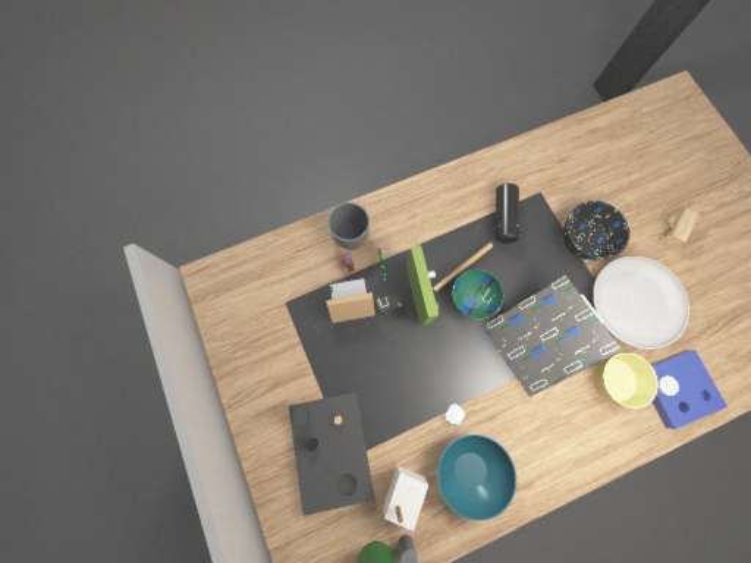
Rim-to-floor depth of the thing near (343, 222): 0.08 m
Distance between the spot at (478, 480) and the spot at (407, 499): 0.17 m
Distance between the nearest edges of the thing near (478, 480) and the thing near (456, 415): 0.03 m
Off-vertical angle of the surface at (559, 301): 61°
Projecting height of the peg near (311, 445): 0.02 m
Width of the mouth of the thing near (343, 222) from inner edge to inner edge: 0.08 m
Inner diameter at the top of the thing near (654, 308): 0.20 m
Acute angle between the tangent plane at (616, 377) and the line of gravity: 90°
